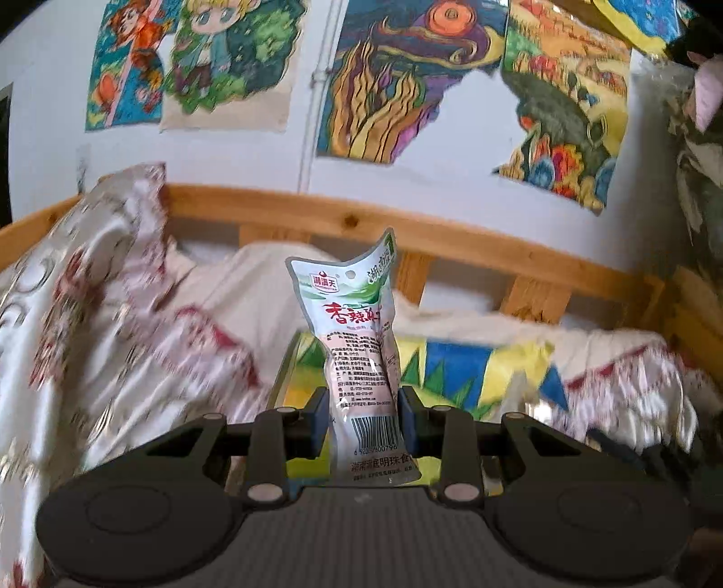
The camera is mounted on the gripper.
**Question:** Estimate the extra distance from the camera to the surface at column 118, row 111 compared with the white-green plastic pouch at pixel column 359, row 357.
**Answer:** 304 millimetres

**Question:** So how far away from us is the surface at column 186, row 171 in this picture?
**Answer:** 520 millimetres

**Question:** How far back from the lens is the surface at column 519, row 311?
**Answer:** 535 millimetres

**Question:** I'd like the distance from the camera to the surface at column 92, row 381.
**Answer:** 283 millimetres

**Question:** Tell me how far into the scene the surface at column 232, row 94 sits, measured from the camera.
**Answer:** 450 millimetres

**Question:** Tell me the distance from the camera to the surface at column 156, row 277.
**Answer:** 385 millimetres

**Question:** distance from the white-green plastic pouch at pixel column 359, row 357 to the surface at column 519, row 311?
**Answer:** 471 millimetres

